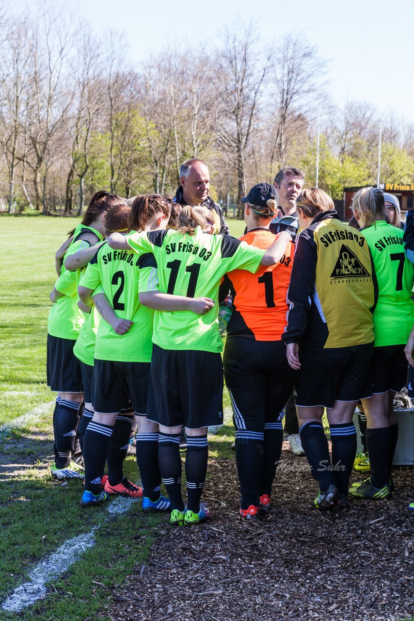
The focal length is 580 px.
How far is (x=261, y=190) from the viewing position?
3867 millimetres

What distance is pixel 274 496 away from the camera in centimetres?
427

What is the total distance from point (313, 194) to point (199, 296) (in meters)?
1.10

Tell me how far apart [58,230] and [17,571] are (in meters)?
39.2

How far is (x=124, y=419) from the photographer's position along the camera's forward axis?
4.31 meters

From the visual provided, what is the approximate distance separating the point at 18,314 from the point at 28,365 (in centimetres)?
412

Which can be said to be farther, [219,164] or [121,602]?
[219,164]

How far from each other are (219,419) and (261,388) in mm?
352

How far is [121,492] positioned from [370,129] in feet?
273

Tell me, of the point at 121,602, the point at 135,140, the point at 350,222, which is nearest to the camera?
the point at 121,602

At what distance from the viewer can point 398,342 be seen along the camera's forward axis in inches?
155

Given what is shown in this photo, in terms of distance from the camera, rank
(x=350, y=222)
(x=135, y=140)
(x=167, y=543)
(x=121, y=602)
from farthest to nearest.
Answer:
(x=135, y=140)
(x=350, y=222)
(x=167, y=543)
(x=121, y=602)

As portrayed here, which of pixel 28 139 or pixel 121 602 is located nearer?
pixel 121 602

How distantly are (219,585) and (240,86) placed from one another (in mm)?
65265

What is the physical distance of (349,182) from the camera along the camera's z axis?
59.8 m

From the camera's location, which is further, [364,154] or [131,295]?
[364,154]

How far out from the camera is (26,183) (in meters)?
69.6

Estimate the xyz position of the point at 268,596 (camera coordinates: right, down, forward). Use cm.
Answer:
(31, 146, 297)

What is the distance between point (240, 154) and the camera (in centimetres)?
6519

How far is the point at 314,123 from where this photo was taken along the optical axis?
221ft

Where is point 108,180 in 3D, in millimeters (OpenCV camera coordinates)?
(-10672, -14081, 63031)

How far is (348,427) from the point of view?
12.9 feet

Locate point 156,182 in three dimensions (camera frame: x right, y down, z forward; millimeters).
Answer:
(-5008, -12750, 58156)
